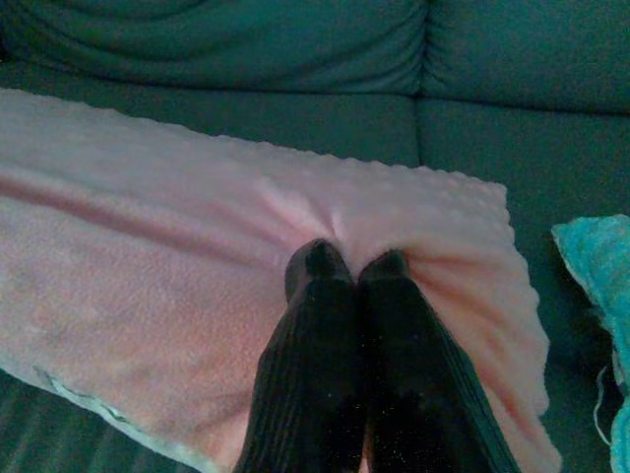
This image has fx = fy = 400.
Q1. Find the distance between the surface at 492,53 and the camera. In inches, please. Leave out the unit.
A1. 16.2

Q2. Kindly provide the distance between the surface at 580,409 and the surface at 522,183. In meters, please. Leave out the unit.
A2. 0.191

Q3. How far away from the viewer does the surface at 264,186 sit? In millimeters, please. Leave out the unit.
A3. 133

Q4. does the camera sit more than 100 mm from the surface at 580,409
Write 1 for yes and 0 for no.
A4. 1

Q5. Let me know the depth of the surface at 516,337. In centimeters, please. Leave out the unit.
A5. 11.3

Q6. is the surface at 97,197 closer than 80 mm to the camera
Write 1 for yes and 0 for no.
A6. 0

